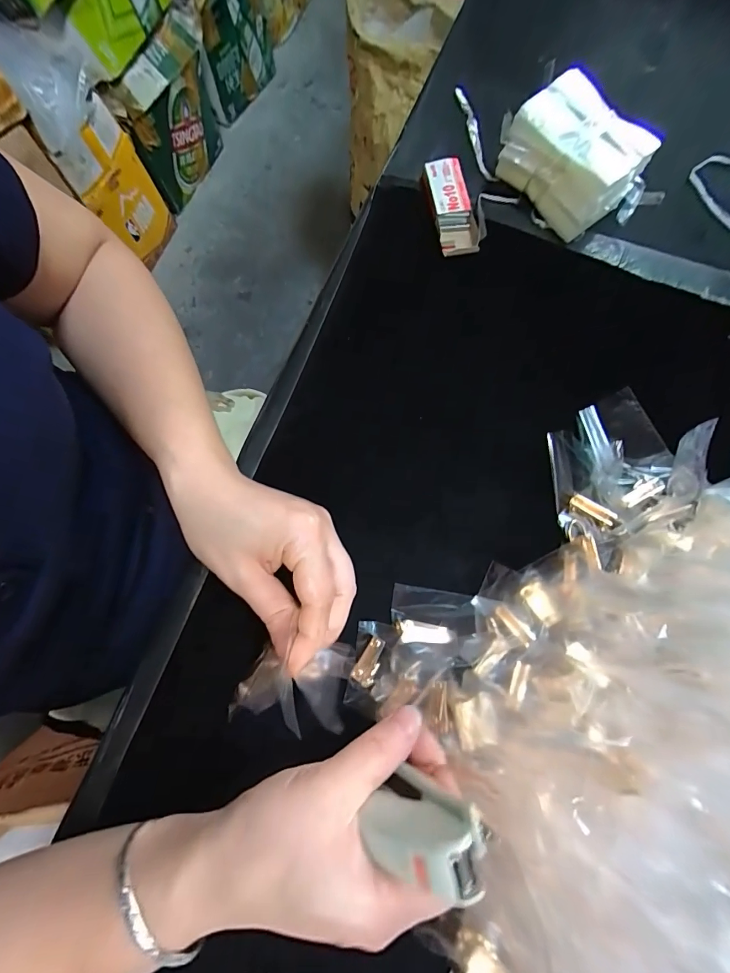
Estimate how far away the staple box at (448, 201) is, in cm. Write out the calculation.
Opposite edges: (440, 158), (464, 254)
True span: about 8.3 cm
Span in the image = sqrt((464 - 440)^2 + (254 - 158)^2) = 99 px
Focal length: about 400 px
Distance from the camera = focal length * true span / span in the image = 400 * 8.3 / 99 = 33.5 cm
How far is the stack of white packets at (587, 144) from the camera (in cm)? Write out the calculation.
Opposite edges: (644, 127), (553, 231)
True span: about 11.3 cm
Span in the image = sqrt((644 - 553)^2 + (231 - 127)^2) = 138 px
Distance from the camera = focal length * true span / span in the image = 400 * 11.3 / 138 = 32.8 cm
